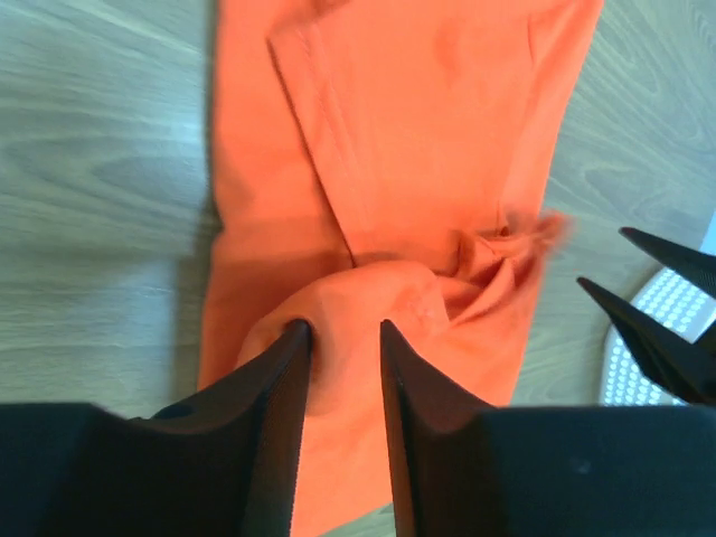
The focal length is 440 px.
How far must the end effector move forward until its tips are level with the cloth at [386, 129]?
Approximately 4.1 in.

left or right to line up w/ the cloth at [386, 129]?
Right.

